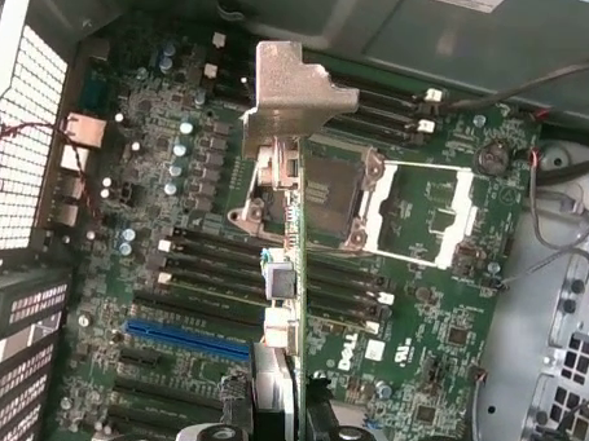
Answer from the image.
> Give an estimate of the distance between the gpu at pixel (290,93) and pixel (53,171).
23.1 cm
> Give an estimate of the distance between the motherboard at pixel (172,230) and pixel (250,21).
14.4 cm
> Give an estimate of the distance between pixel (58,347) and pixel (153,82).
19.0 cm
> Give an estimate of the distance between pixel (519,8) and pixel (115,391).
31.7 cm
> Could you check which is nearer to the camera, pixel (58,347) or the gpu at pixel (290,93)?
the gpu at pixel (290,93)
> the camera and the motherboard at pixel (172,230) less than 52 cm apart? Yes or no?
yes
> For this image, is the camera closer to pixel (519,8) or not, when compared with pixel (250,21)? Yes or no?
yes
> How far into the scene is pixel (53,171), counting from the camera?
30.3 cm
